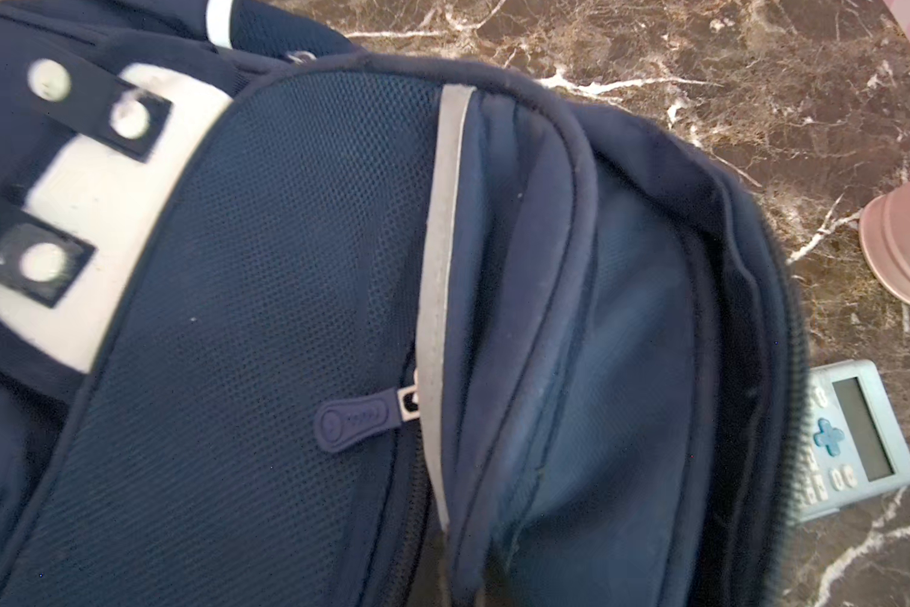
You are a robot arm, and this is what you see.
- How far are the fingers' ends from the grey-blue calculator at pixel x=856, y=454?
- 308 millimetres
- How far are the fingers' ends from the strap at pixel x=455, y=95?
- 112 millimetres
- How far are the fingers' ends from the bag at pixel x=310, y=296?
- 78 millimetres
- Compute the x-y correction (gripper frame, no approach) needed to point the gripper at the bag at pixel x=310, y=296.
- left: 43 millimetres, up: 39 millimetres
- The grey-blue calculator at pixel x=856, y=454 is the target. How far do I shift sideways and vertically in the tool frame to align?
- right: 259 millimetres, down: 100 millimetres
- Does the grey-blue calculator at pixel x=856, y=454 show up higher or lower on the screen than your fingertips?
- higher
